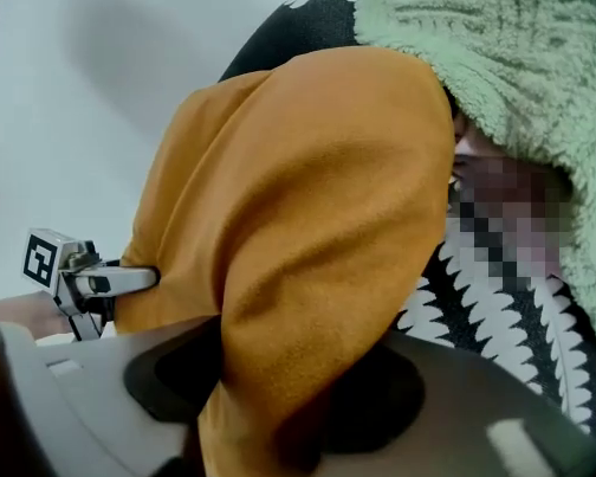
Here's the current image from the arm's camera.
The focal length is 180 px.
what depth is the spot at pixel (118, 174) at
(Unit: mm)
342
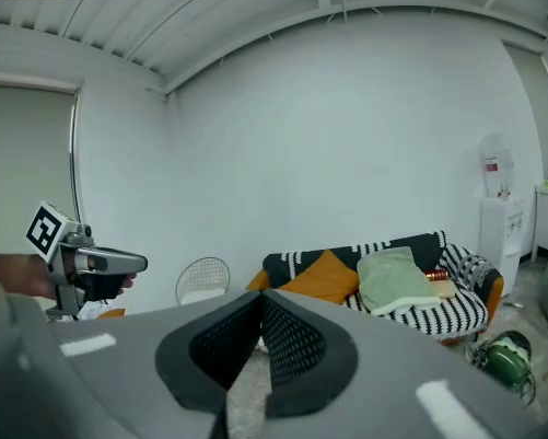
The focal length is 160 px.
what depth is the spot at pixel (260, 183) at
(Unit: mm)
1558
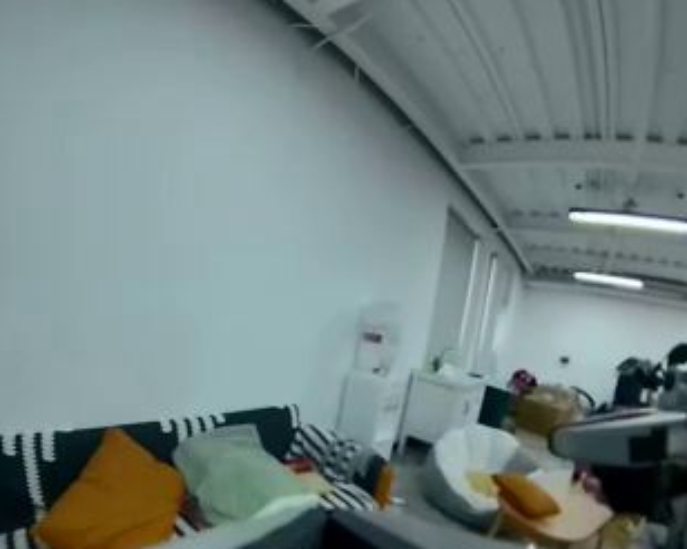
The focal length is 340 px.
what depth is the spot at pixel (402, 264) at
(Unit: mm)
2756
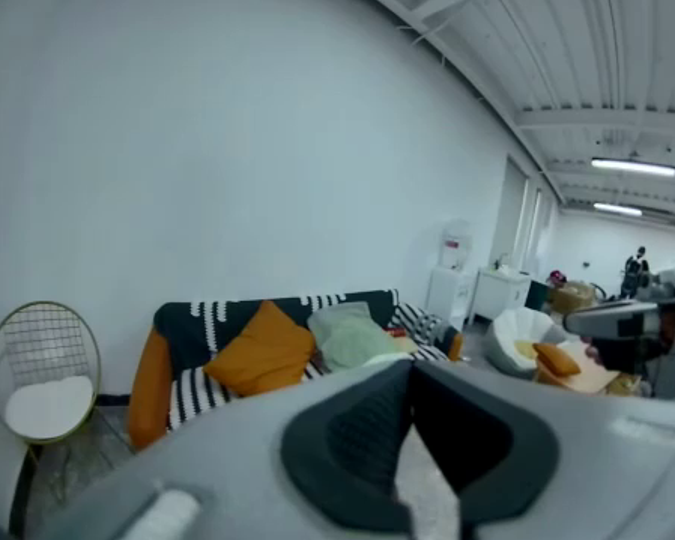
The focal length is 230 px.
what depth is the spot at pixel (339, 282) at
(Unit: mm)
1662
